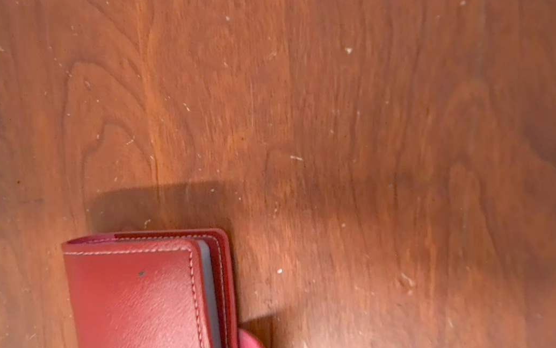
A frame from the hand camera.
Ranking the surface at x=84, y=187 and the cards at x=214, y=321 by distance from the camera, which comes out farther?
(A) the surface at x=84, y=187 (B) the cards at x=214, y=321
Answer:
A
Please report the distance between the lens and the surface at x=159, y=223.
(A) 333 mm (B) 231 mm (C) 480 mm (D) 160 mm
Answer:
D
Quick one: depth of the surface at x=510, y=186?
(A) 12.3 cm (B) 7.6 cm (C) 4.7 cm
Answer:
A
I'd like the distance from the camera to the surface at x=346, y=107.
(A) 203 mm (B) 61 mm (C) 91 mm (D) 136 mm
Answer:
D
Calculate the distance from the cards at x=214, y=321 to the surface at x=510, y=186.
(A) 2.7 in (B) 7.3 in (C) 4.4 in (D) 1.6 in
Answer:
C
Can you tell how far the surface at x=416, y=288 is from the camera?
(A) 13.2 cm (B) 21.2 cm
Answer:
A
